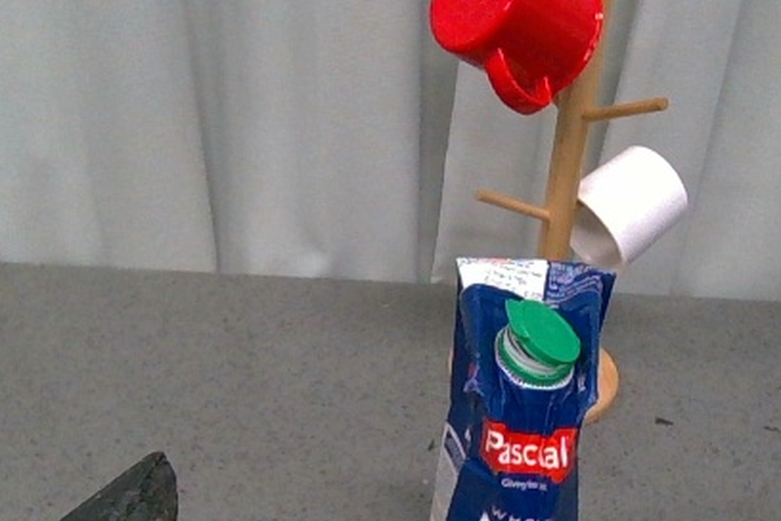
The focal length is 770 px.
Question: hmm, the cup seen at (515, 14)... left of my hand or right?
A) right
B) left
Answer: A

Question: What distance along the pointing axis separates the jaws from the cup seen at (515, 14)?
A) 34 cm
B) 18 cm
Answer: A

